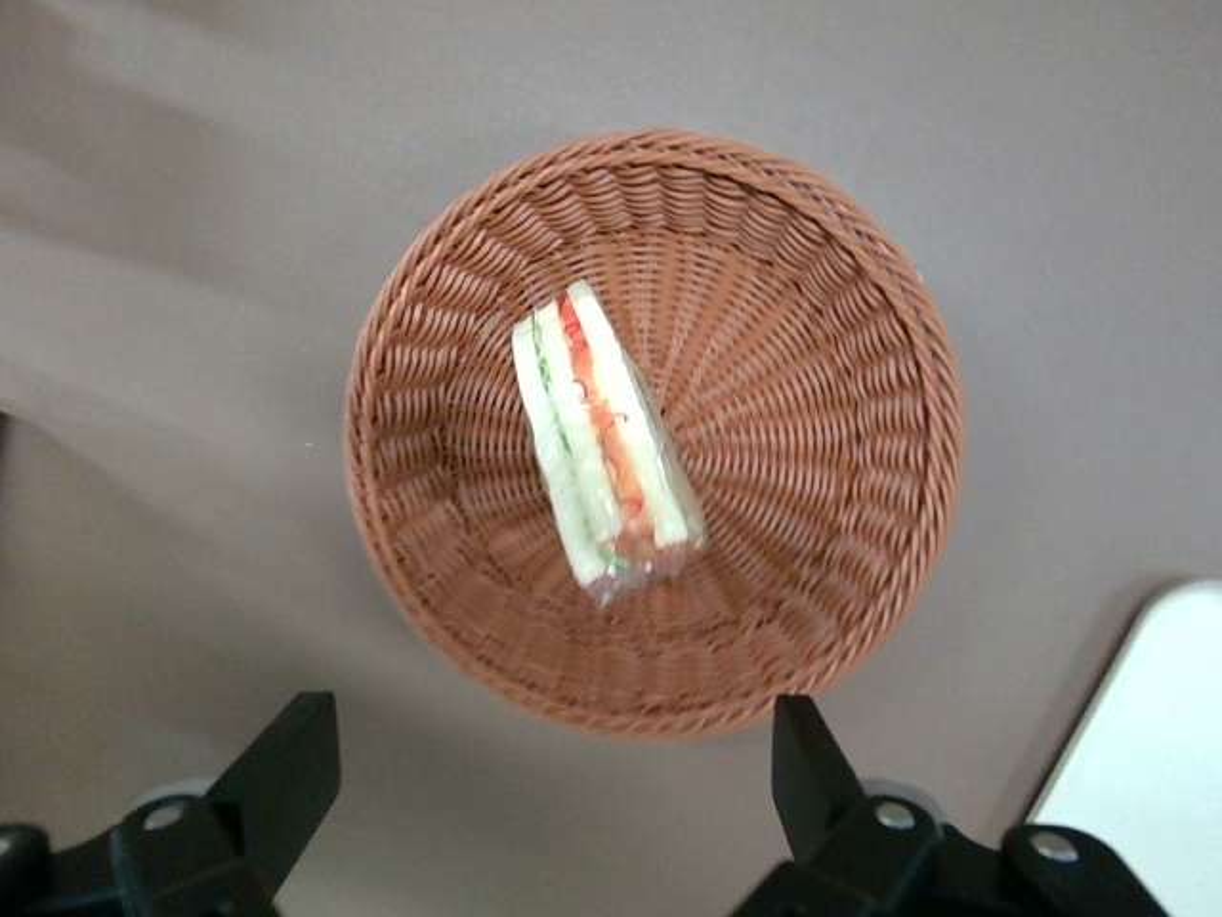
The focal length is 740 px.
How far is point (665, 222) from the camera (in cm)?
36.8
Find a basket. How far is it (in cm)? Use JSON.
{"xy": [783, 333], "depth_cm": 37.6}
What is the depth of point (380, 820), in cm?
46.4
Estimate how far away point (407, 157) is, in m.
0.387
